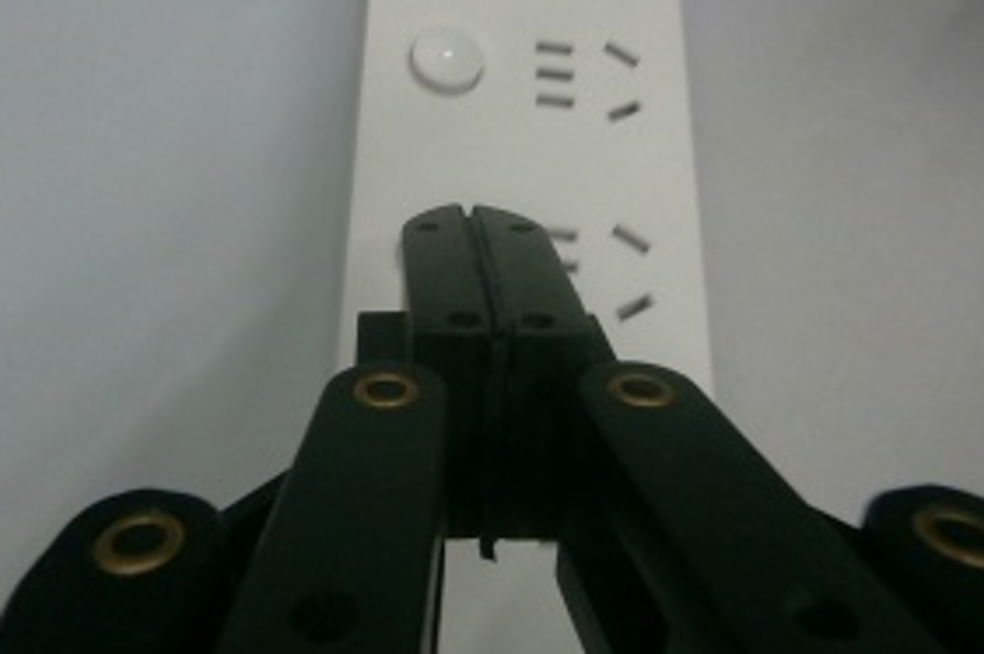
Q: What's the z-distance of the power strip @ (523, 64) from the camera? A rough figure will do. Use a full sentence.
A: The distance between the lens and the power strip @ (523, 64) is 16 cm.
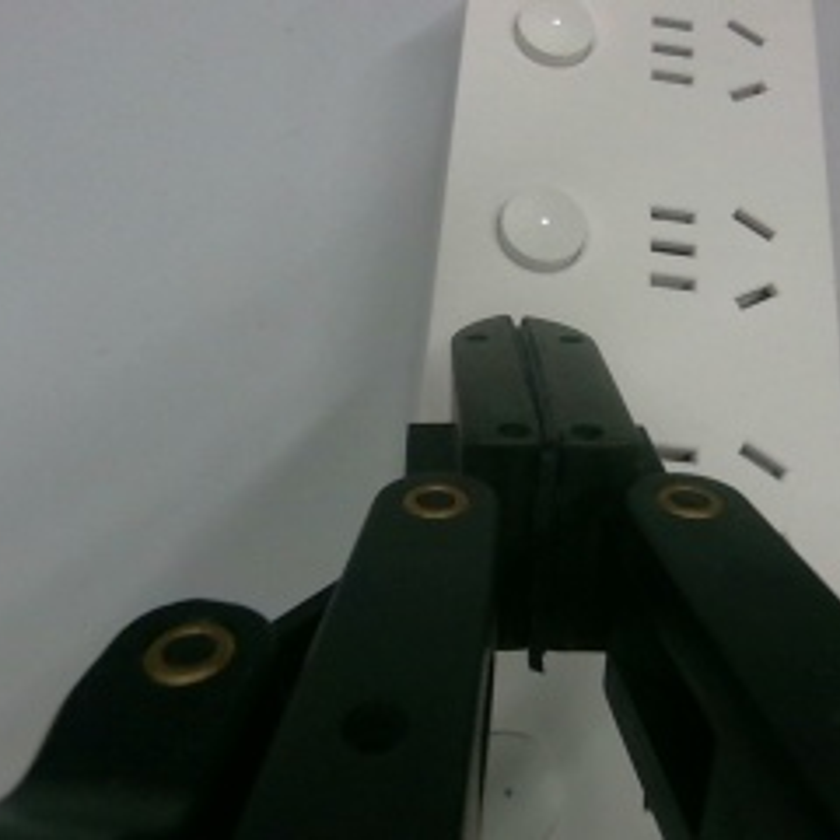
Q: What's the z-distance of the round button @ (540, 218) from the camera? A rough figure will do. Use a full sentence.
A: The distance between the lens and the round button @ (540, 218) is 13 cm.
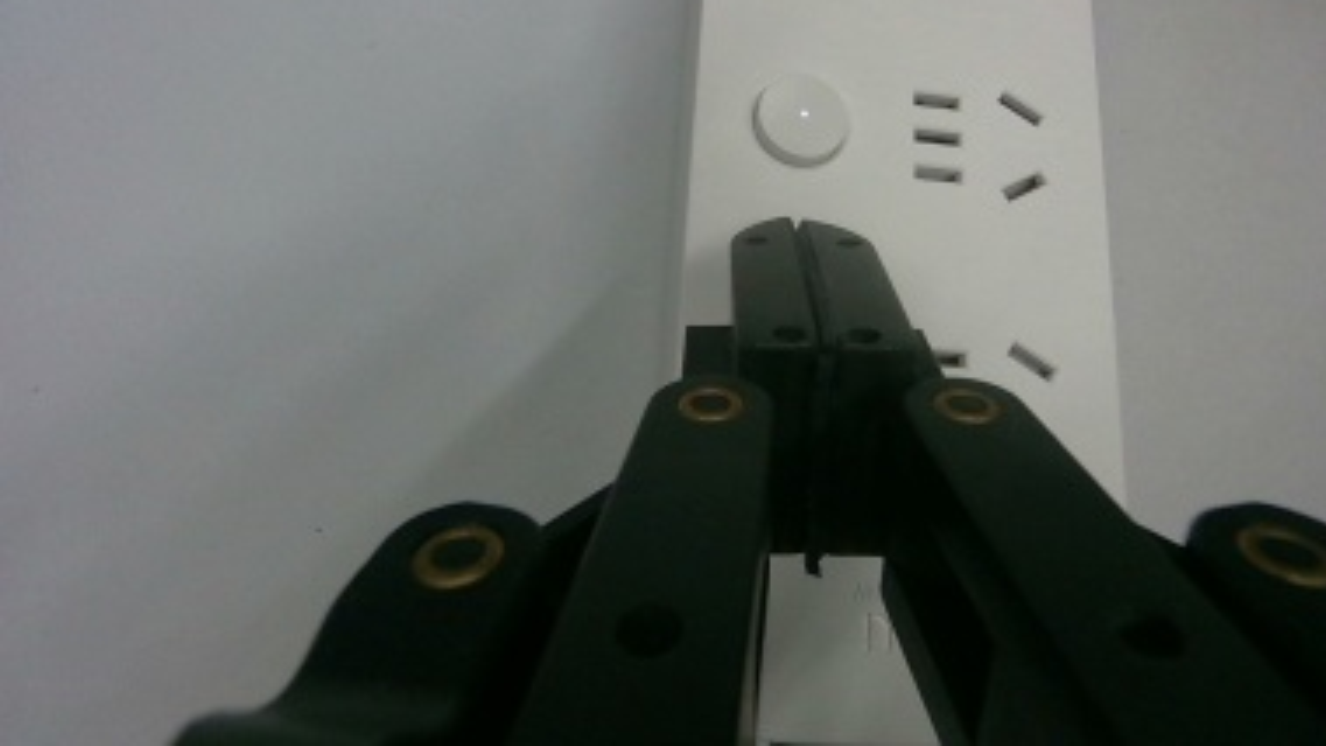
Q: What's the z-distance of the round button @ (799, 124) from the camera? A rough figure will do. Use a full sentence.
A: The distance between the lens and the round button @ (799, 124) is 12 cm.
